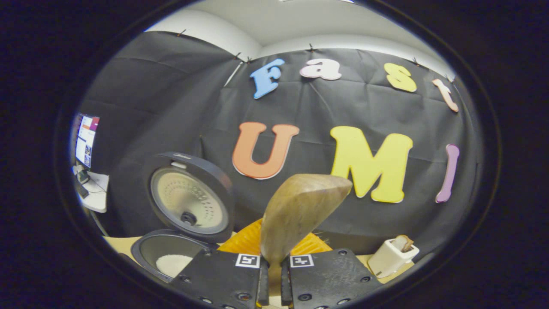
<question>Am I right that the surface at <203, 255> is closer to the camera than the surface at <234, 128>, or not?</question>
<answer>Yes</answer>
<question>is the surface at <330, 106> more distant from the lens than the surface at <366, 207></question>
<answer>Yes</answer>
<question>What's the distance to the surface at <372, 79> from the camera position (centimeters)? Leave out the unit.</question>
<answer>43.4</answer>
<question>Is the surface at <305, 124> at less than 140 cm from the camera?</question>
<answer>Yes</answer>
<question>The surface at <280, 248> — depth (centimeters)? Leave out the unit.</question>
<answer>7.1</answer>
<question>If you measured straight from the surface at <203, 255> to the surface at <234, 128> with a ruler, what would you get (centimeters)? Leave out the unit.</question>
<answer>73.4</answer>
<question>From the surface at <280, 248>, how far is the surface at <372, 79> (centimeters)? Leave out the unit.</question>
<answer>83.4</answer>
